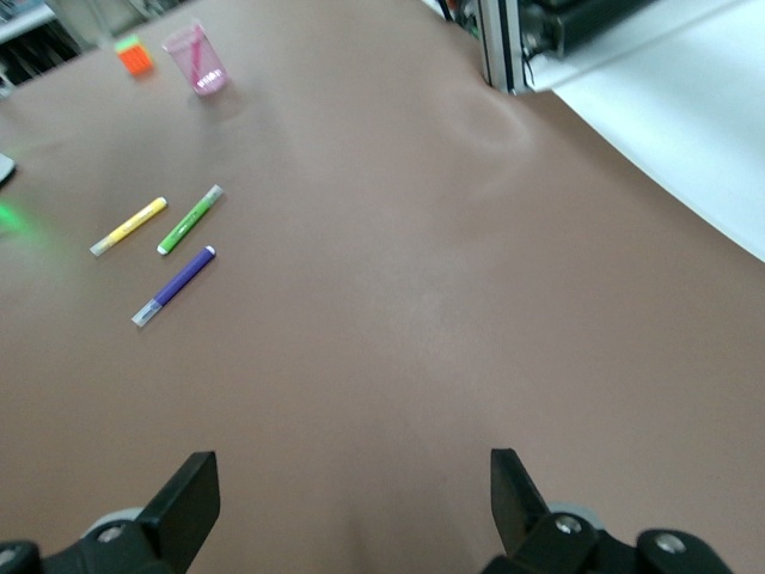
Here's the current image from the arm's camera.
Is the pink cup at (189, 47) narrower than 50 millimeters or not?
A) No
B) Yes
A

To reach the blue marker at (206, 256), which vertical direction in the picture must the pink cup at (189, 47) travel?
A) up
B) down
B

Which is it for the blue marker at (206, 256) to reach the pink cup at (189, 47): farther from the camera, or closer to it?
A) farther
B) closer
A

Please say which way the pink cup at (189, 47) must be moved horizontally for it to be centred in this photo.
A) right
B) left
A

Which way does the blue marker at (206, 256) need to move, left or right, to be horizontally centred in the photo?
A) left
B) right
B

